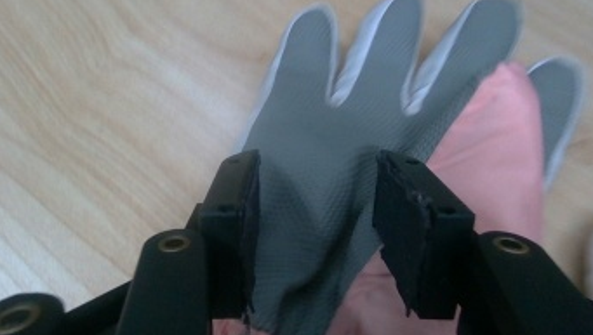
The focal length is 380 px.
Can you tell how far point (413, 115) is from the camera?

13.0 cm

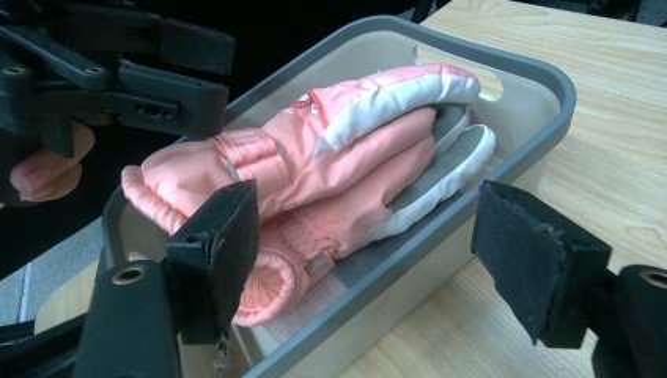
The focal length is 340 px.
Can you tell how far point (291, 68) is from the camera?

27.6 cm

